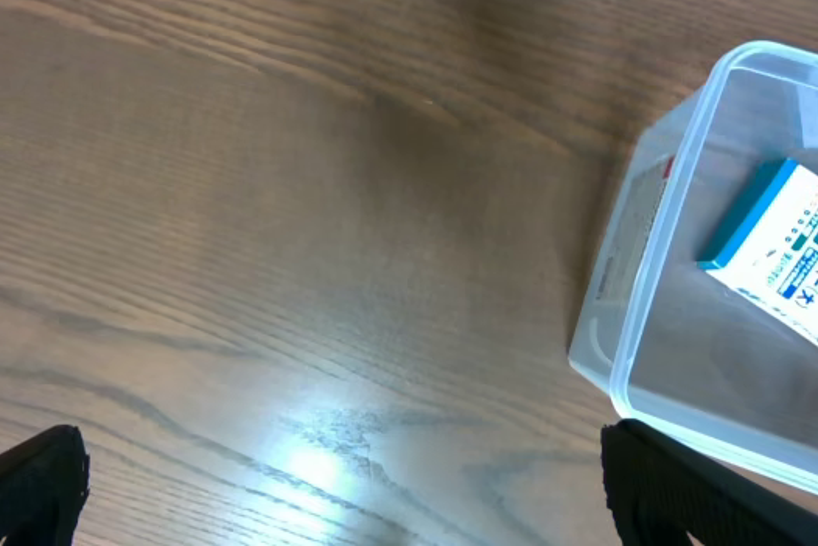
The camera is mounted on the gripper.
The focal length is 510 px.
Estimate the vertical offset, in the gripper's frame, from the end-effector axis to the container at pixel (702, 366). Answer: Down 12.3 cm.
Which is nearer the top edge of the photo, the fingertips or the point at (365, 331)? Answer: The point at (365, 331).
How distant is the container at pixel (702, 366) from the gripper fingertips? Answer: 31.0 cm.
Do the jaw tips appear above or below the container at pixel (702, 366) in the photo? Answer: Below.
